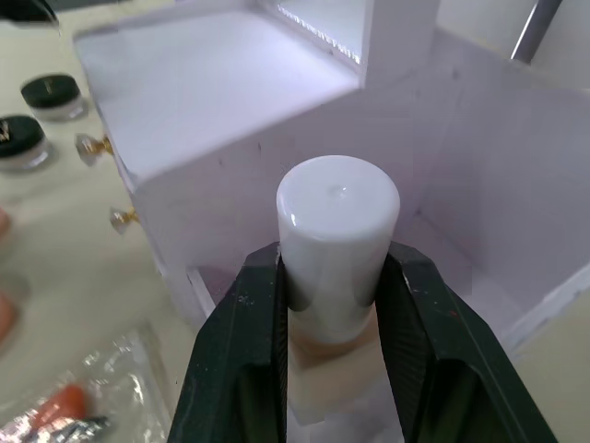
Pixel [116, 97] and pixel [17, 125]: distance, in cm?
Approximately 22.5 centimetres.

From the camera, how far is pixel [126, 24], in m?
Somewhere near 0.237 metres.

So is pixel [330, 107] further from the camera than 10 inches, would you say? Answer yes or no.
no

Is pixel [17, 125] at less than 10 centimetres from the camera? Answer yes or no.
no

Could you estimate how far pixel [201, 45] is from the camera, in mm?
Estimated at 221 millimetres.

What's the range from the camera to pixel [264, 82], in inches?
The camera is 7.4 inches from pixel [264, 82].

